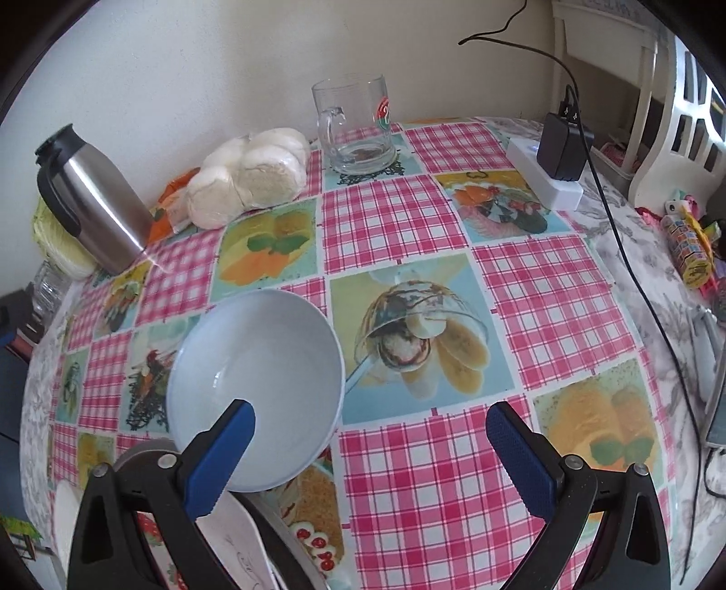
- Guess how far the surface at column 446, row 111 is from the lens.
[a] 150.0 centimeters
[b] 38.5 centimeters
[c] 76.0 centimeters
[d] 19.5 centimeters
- b
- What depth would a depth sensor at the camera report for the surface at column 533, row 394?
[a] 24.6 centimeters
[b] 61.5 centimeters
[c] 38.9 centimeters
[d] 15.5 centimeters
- d
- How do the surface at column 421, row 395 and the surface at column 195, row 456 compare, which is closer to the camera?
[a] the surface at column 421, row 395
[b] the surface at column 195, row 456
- b
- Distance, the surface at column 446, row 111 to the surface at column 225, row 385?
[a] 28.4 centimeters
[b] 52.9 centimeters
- b
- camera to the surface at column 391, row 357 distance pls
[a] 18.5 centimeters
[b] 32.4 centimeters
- a
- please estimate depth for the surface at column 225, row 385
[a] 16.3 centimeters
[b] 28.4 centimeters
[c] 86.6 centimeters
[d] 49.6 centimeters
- a
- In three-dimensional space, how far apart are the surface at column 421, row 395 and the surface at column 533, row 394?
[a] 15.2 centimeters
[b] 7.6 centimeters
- b
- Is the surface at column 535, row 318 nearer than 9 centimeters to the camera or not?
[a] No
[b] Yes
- a
